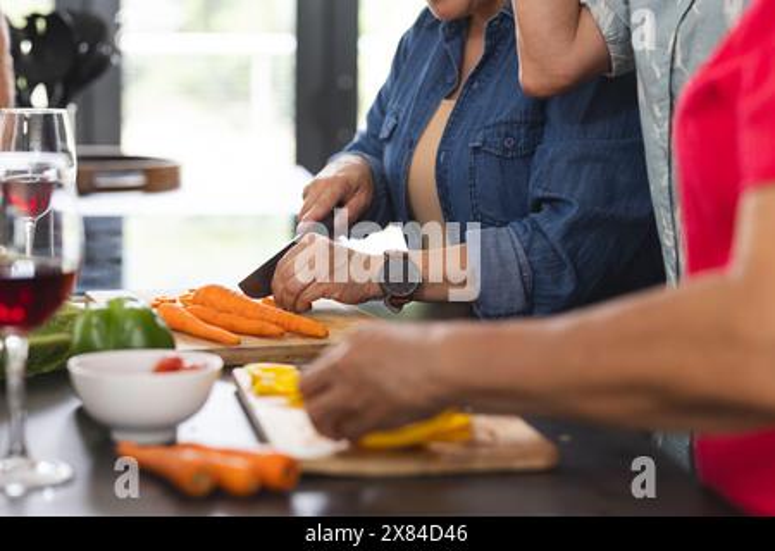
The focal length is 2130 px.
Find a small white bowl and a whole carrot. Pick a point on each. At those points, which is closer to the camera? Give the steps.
Small white bowl: at (142, 391), depth ≈ 194.4 cm
Whole carrot: at (257, 310), depth ≈ 250.4 cm
Compare the depths: 194.4 < 250.4
Closer to the camera: small white bowl
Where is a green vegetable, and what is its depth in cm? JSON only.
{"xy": [119, 329], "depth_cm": 216.7}
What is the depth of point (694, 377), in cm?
162.4
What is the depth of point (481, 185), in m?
2.795
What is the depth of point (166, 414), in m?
1.948
